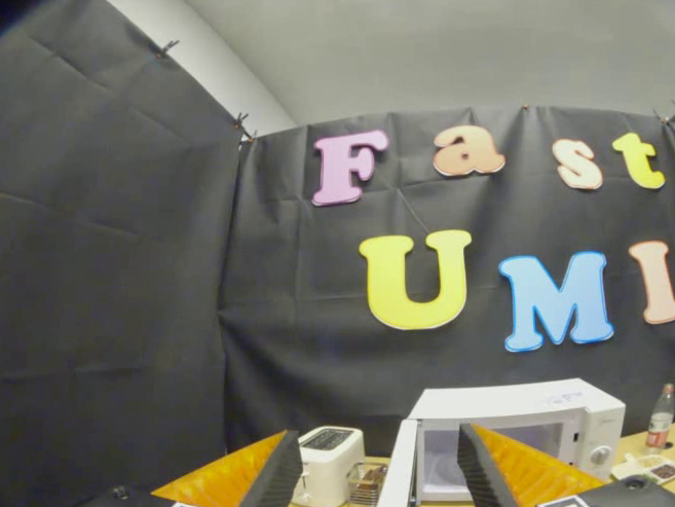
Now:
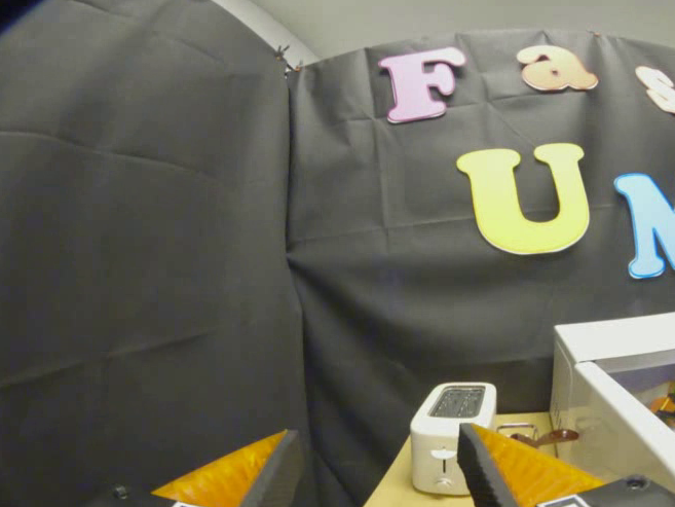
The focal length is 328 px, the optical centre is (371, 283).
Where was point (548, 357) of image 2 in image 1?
hidden
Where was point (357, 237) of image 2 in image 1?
[273, 304]
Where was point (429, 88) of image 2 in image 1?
[351, 173]
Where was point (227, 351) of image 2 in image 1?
[163, 386]
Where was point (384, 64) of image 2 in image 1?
[319, 145]
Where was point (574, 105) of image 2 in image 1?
[477, 189]
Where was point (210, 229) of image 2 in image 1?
[156, 291]
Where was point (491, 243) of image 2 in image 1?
[378, 318]
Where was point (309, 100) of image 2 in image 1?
[253, 175]
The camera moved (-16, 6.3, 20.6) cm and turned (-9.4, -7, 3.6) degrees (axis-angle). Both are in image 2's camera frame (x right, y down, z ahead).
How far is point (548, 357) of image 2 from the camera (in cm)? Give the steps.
In image 1: hidden, so can't triangulate
Estimated depth: about 73.5 cm
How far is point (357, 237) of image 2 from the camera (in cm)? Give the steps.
In image 1: (273, 304)
Lens distortion: too large to triangulate
Estimated depth: about 90.2 cm
